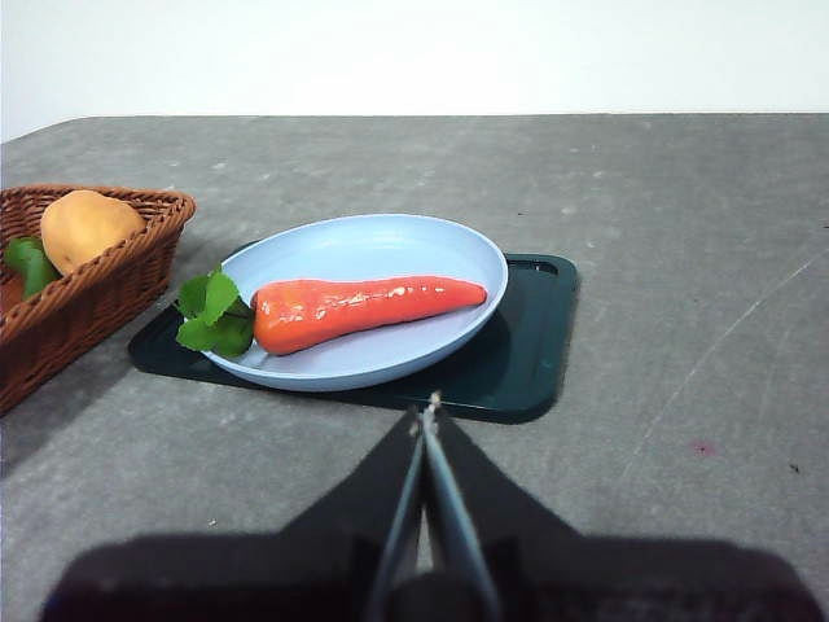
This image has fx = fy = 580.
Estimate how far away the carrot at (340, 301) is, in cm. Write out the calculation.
Physical size ≈ 11.2 cm
Edge pixels: (254, 324), (439, 276)
Size in pixels = sqrt((439 - 254)^2 + (324 - 276)^2) = 191 px
Distance = focal length * physical size / size in pixels = 580 * 11.2 / 191 = 34.0 cm
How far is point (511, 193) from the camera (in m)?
0.532
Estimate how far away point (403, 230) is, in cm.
43.6
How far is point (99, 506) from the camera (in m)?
0.275
